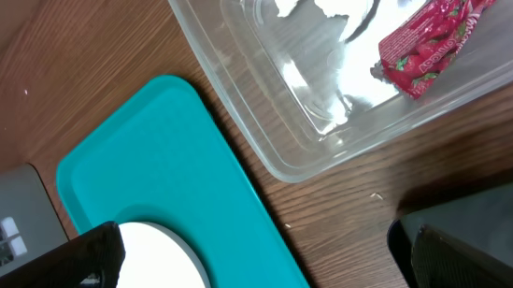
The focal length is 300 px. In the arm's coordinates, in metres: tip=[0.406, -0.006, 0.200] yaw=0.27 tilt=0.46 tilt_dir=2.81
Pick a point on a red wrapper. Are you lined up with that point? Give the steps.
Red wrapper: at (420, 49)
Where the gripper would land: (331, 155)
Error right in the picture ≈ 0.051 m
Error up in the picture ≈ 0.070 m
Picture right, in the arm's axes = (cos(yaw), sin(yaw)) = (cos(0.27), sin(0.27)) = (0.964, 0.267)
Picture up, in the arm's axes = (-sin(yaw), cos(yaw)) = (-0.267, 0.964)
Move = error right × picture right + error up × picture up = 0.051 × (0.964, 0.267) + 0.070 × (-0.267, 0.964) = (0.030, 0.081) m
New position = tip + move = (0.406, -0.006) + (0.030, 0.081) = (0.436, 0.075) m
Length of the move = √(0.030² + 0.081²) = 0.086 m
Lined up (within 0.02 m)? 0.086 ≥ 0.02, so no
